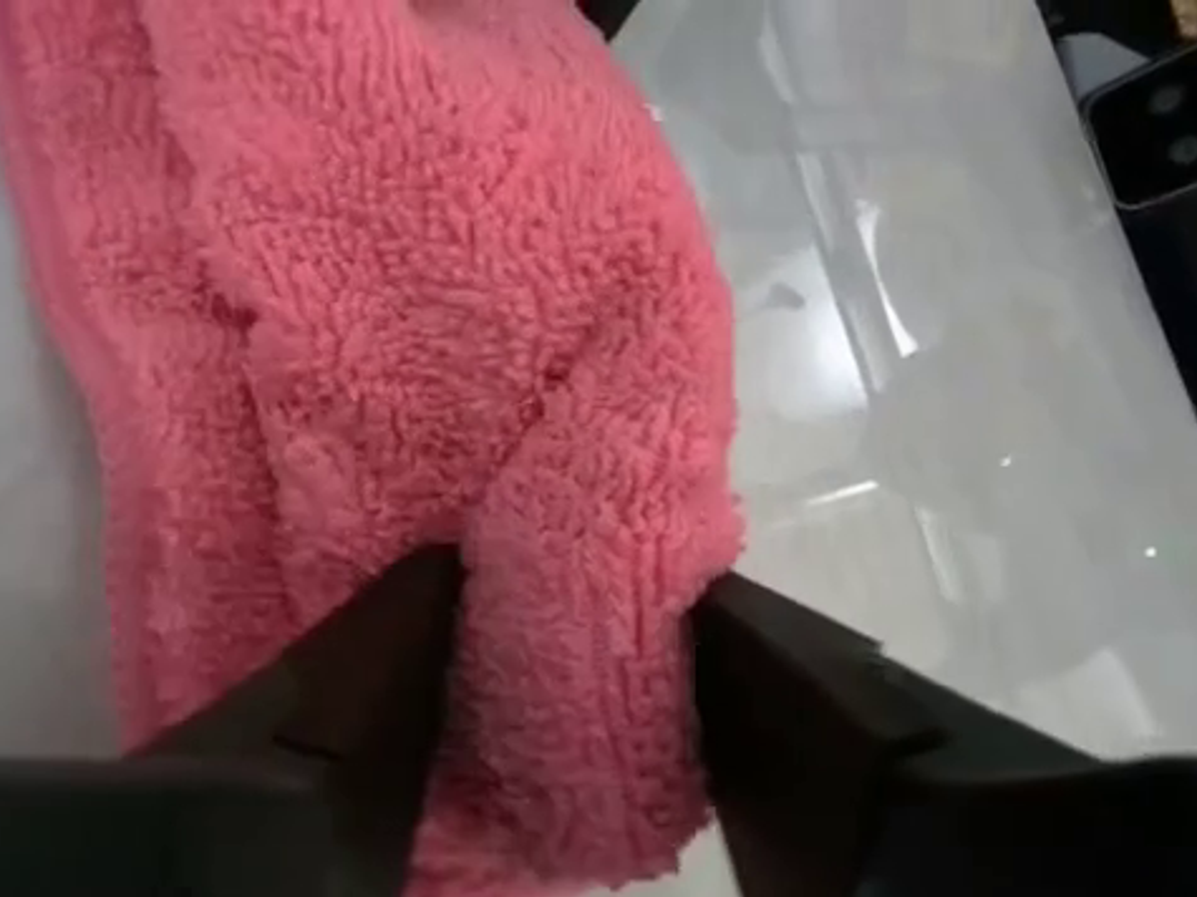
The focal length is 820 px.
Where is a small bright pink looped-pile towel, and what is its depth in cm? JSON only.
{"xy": [381, 288], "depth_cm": 10.1}
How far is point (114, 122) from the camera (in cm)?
11.1
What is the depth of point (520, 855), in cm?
9.4
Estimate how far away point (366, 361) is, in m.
0.10
